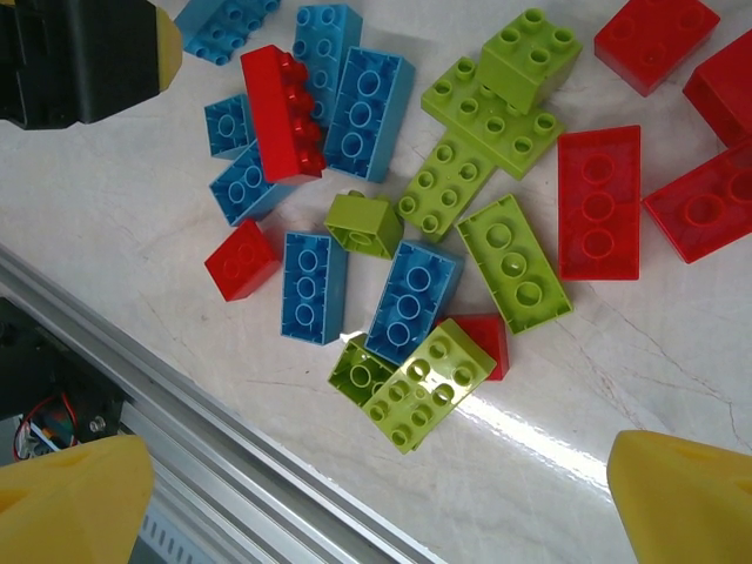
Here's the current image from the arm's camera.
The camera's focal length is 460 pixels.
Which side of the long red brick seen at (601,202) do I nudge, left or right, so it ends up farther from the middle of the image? Left
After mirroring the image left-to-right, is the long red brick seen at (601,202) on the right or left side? Left
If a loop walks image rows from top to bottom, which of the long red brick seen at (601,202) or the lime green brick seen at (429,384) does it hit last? The lime green brick
